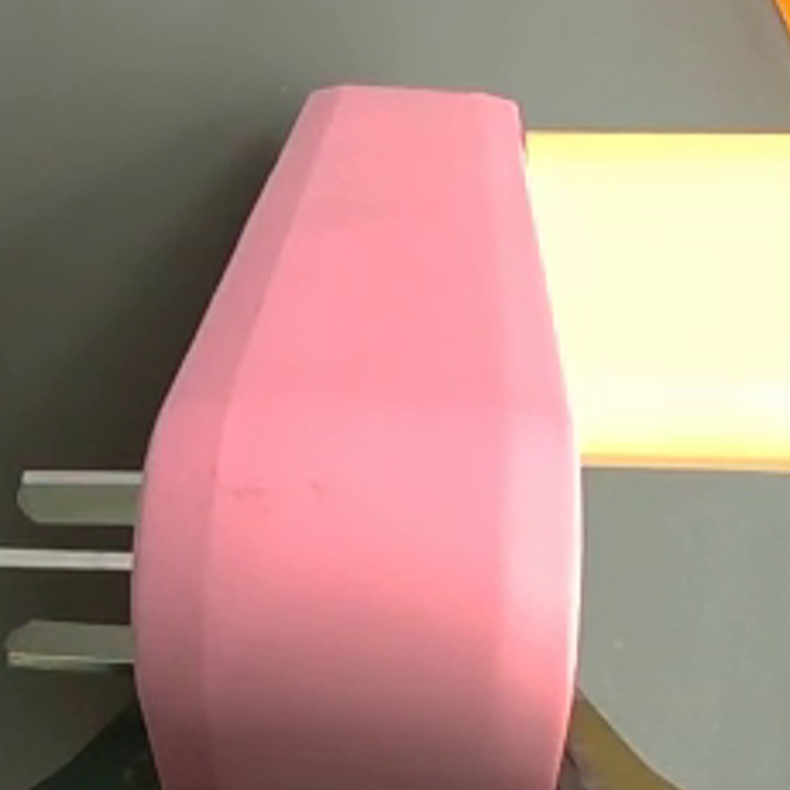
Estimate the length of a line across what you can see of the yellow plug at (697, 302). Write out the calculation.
Physical size ~ 4.2 cm
Endpoints: (697, 135), (697, 468)
Apparent size = 468 - 135 = 333 px
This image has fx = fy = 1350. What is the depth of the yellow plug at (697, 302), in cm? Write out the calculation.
Depth = focal length * physical size / apparent size = 1350 * 4.2 / 333 = 17.0 cm
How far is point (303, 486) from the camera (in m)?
0.093
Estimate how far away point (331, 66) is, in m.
0.217
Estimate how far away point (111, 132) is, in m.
0.181
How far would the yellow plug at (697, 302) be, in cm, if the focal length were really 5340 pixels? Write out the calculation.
Depth = focal length * physical size / apparent size = 5340 * 4.2 / 333 = 67.4 cm
